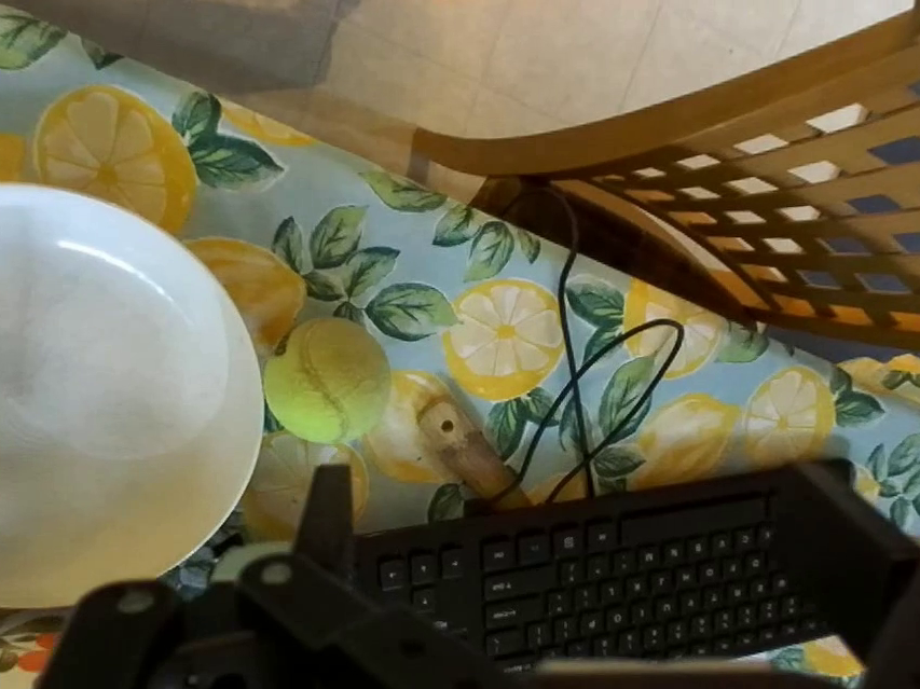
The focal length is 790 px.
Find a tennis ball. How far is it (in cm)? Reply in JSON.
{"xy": [327, 379], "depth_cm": 45.3}
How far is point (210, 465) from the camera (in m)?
0.432
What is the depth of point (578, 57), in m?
1.190
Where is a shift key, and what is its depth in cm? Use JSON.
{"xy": [519, 583], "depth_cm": 48.8}
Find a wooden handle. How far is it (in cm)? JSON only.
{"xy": [470, 448], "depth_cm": 48.5}
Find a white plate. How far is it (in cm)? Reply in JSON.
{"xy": [104, 411], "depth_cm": 42.0}
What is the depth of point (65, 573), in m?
0.426
